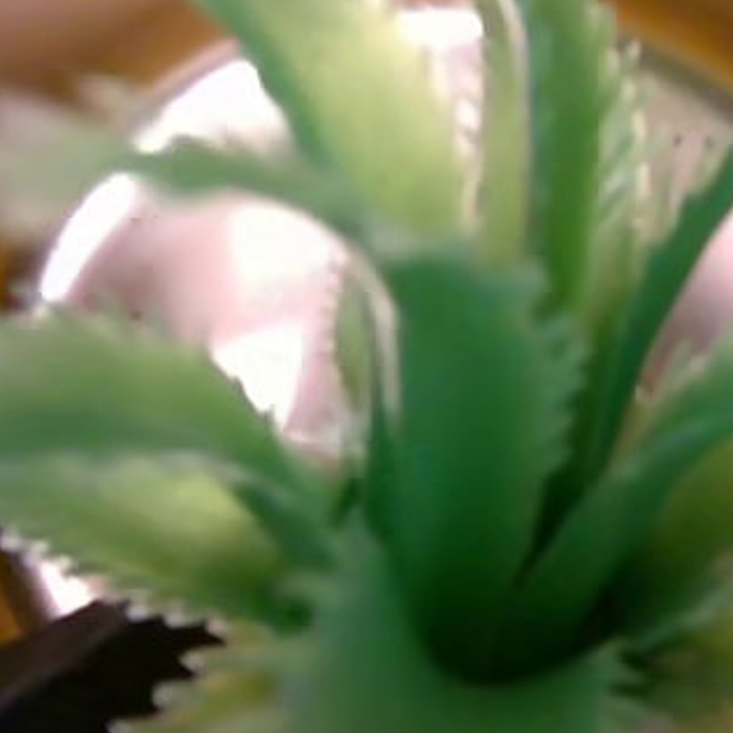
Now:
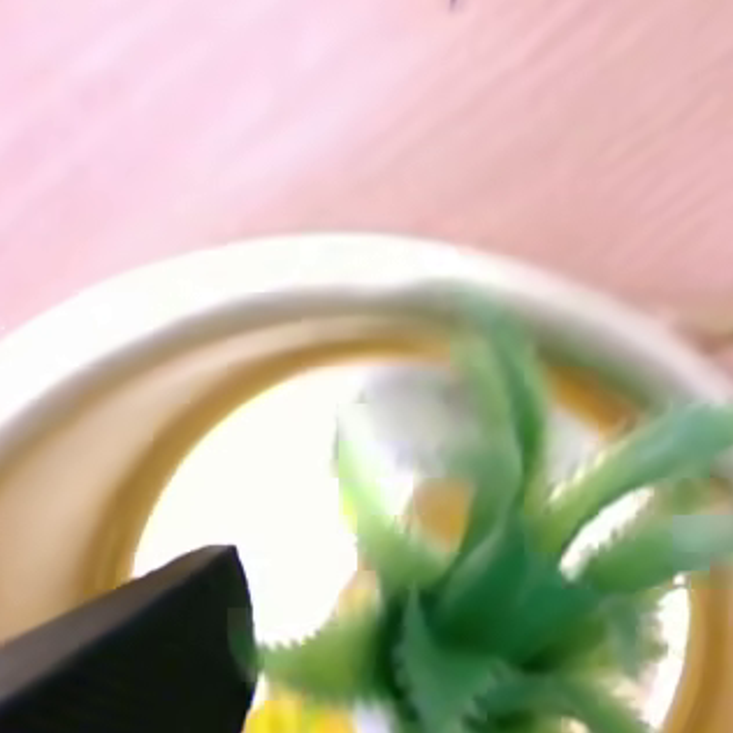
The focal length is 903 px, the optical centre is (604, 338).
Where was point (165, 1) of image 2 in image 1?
out of view
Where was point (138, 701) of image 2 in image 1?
on the gripper
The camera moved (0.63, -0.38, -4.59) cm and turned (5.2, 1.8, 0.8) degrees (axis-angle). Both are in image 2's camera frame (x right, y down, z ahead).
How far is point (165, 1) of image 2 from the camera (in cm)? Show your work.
Match in image 1: out of view, so can't triangulate
Depth ~ 14.9 cm
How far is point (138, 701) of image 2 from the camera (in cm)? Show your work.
Match in image 1: it moves with the camera, so can't triangulate
Depth ~ 8.9 cm
